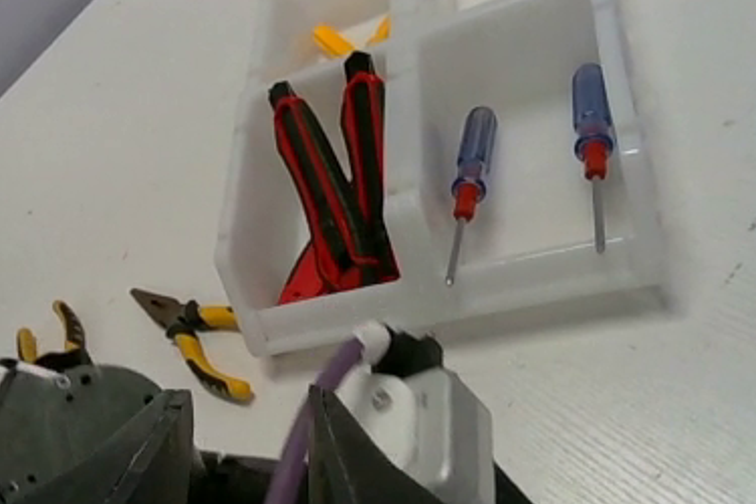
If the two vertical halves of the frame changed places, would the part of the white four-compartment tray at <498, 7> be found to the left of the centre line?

Yes.

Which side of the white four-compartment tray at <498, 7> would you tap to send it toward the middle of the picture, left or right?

Right.

